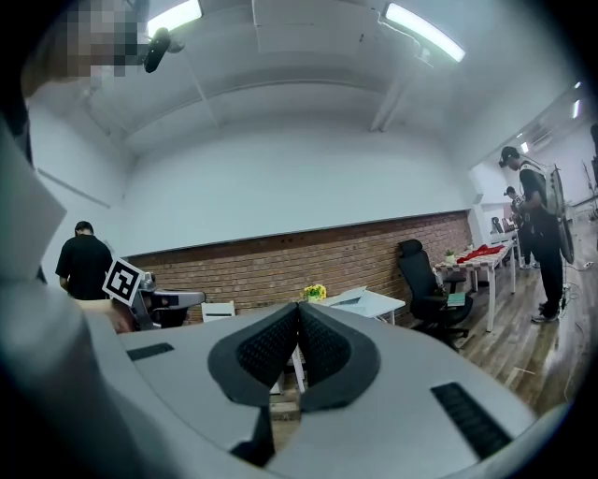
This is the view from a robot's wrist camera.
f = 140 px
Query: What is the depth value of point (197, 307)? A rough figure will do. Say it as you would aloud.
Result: one hundred eighteen centimetres
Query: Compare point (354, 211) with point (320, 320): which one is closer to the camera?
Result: point (320, 320)
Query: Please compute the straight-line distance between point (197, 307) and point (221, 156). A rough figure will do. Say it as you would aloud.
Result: one hundred sixty-seven centimetres
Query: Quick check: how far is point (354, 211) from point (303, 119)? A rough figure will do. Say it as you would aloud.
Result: one hundred forty-one centimetres
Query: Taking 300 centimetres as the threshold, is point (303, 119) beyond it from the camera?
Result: no
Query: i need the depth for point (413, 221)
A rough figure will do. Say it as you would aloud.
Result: one hundred fifty centimetres
